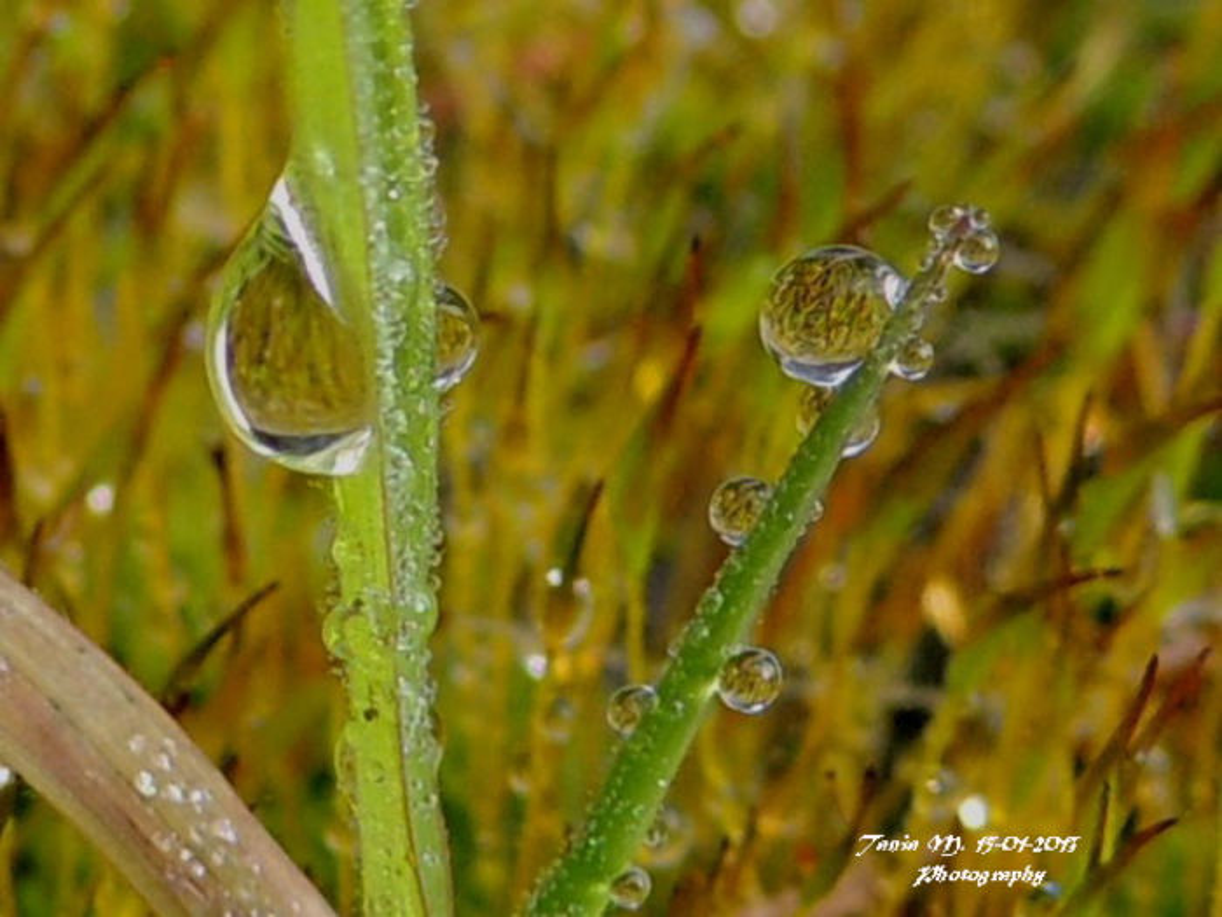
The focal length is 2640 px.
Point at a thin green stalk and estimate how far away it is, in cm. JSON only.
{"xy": [721, 634], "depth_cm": 4.0}
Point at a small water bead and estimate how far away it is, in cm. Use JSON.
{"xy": [828, 311], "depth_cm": 4.6}
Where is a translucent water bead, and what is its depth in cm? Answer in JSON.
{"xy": [304, 350], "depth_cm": 3.9}
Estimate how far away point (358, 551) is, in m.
0.040
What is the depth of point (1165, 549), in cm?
5.6
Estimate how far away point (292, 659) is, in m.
0.056
